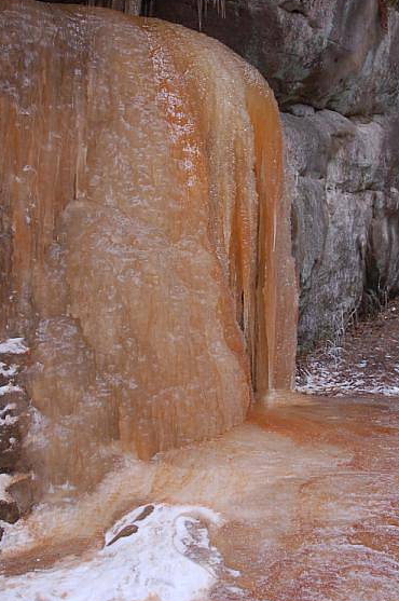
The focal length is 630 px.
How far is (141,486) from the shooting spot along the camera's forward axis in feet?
10.9

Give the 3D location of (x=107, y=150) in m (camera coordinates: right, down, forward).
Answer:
(-0.54, -0.88, 3.72)

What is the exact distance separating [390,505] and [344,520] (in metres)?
0.30

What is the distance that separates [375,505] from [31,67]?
115 inches

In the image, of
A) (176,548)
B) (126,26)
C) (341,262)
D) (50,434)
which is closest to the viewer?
(176,548)

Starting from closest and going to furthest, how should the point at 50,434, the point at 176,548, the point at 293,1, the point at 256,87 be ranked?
1. the point at 176,548
2. the point at 50,434
3. the point at 256,87
4. the point at 293,1

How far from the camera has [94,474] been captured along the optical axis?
10.9 feet

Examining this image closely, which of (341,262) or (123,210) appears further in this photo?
(341,262)

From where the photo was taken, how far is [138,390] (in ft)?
12.0

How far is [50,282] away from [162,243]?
765 mm

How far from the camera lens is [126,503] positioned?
10.4ft

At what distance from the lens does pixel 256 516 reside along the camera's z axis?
2.99 metres

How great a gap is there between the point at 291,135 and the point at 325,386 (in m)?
2.52

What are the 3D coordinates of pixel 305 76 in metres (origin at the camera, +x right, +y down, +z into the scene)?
(1.06, -2.25, 6.26)

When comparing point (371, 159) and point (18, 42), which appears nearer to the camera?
point (18, 42)

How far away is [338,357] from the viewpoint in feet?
22.8

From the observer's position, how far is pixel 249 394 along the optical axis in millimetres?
4501

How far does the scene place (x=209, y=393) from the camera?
4057mm

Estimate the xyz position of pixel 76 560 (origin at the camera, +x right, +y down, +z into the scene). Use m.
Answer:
(-0.51, 1.08, 2.68)

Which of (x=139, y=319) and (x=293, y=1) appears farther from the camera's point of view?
(x=293, y=1)

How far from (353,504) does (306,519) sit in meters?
0.28

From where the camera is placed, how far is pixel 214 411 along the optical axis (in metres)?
4.06

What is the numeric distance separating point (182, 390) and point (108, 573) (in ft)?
4.83
